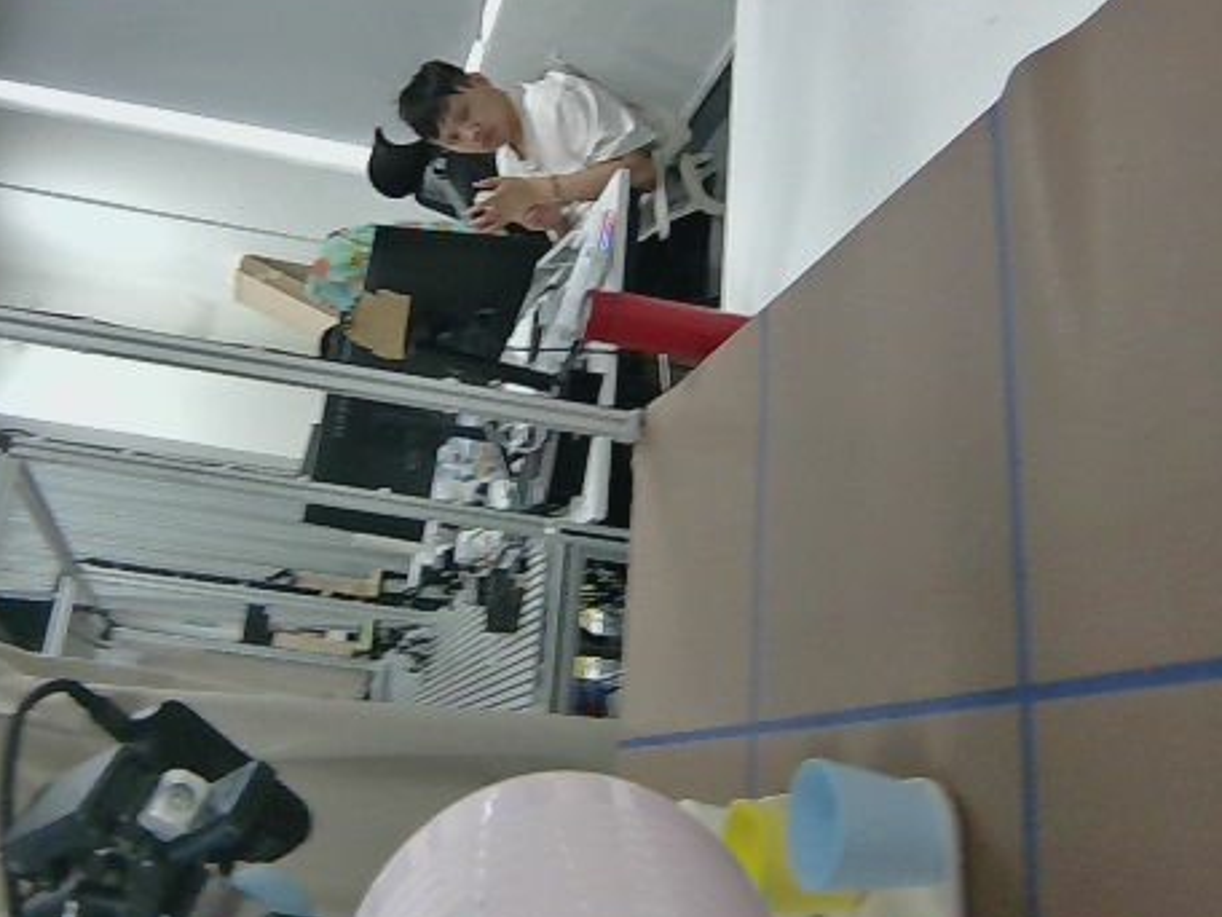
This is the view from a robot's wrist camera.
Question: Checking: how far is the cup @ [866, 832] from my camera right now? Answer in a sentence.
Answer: From the lens, the cup @ [866, 832] is about 73.3 cm away.

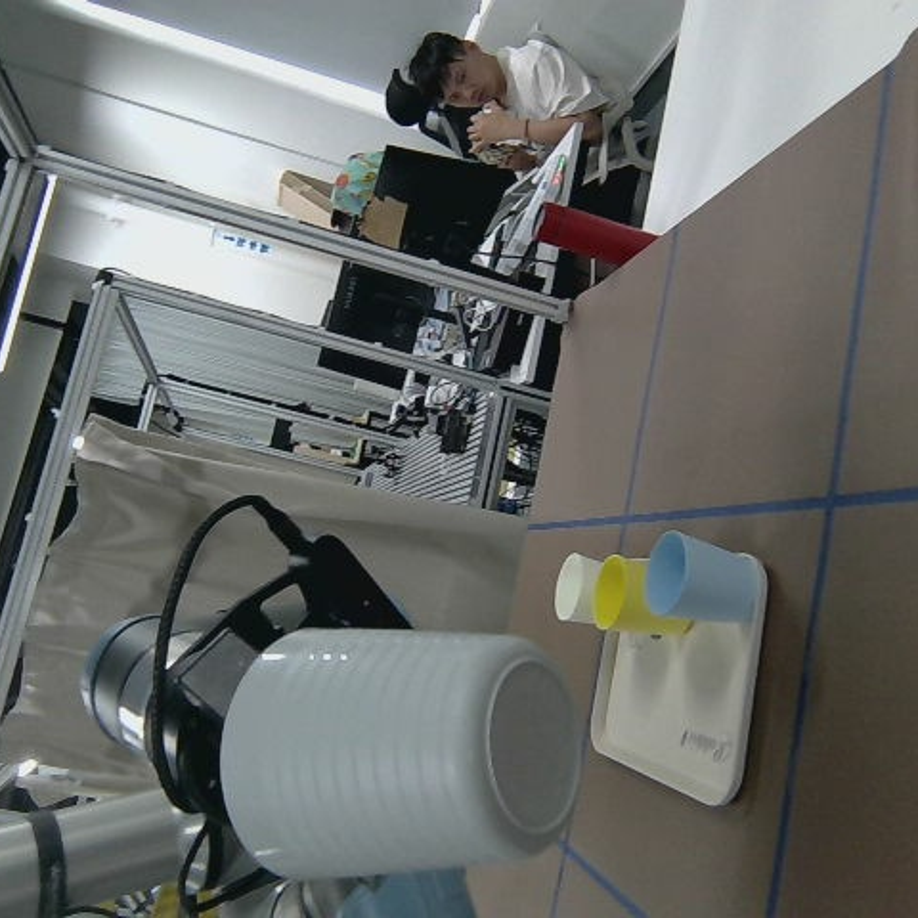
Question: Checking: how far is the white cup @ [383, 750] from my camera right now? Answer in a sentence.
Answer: From the lens, the white cup @ [383, 750] is about 28.2 cm away.

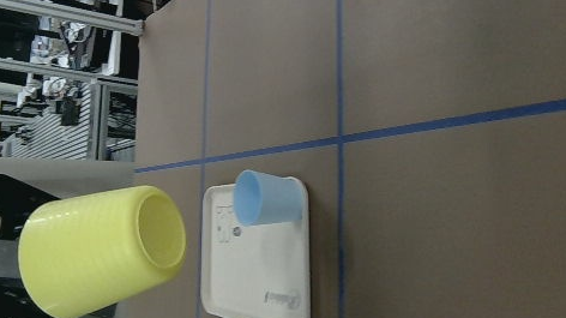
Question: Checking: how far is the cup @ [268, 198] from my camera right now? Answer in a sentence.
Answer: From the lens, the cup @ [268, 198] is about 73.2 cm away.

